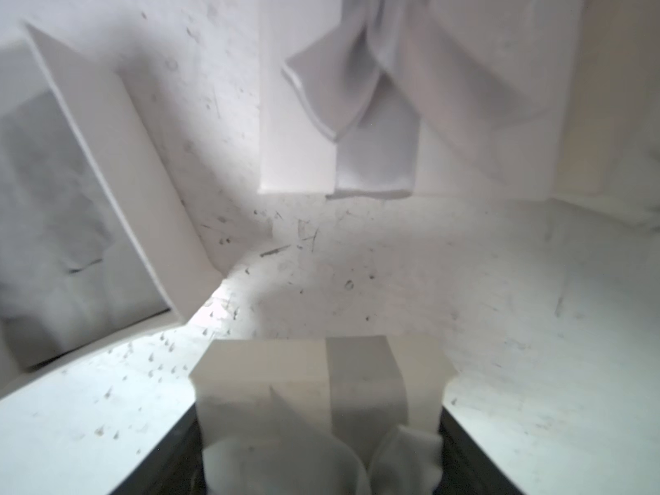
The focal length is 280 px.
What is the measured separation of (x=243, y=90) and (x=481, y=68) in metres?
0.069

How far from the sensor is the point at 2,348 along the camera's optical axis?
0.086 metres

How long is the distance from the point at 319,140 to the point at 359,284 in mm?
61

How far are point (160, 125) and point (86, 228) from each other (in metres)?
0.039

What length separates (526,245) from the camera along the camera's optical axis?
115mm

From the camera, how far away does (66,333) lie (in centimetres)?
8.9

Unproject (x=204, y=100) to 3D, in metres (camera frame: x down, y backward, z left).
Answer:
(-0.045, -0.090, 0.042)

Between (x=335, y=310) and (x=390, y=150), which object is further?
(x=335, y=310)

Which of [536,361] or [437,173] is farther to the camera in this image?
[536,361]

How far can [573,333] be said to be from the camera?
12.5 centimetres

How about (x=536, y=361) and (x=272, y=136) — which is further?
(x=536, y=361)

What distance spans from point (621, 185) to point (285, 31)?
94 mm

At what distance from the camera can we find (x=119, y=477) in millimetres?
117

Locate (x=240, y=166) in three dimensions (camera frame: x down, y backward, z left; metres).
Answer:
(-0.026, -0.095, 0.031)

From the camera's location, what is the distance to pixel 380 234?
10.7cm

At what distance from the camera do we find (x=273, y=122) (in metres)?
0.063

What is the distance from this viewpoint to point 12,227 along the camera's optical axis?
8.0 centimetres
